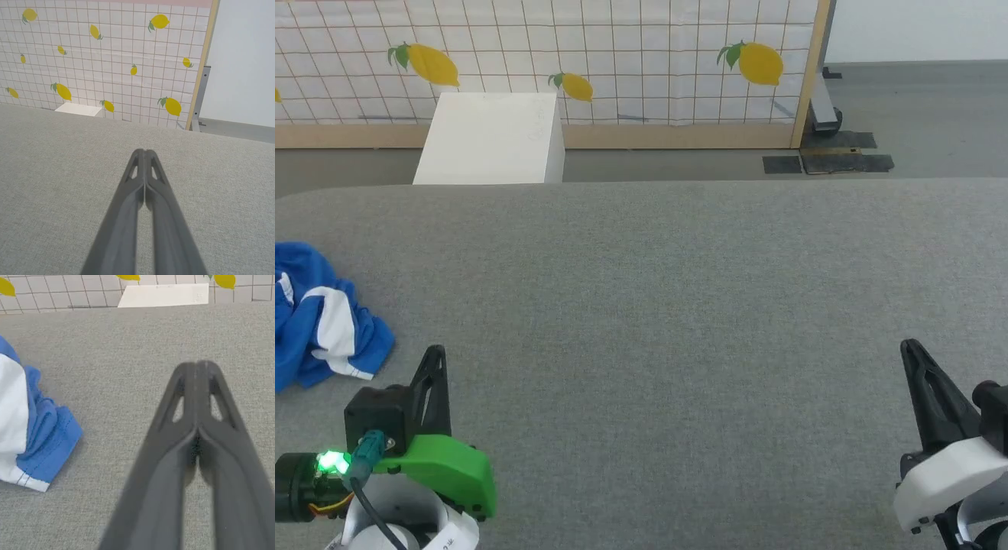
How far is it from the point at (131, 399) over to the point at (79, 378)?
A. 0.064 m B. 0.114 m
A

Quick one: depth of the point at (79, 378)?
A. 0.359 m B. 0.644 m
A

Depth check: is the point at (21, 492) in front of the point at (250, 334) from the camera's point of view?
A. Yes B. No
A

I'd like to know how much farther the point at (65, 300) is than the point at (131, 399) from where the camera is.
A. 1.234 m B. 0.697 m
B

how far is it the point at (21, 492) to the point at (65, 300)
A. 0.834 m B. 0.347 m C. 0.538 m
A

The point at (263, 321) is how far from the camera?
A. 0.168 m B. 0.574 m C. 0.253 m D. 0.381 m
D

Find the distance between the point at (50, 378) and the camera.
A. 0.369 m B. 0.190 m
A

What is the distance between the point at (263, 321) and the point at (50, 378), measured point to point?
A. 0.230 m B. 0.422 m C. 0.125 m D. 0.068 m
A

